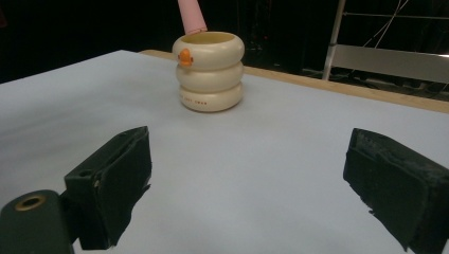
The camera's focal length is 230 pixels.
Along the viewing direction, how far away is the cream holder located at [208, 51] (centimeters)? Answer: 29.4 cm.
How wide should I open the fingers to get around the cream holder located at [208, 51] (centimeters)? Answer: 9.5 cm.
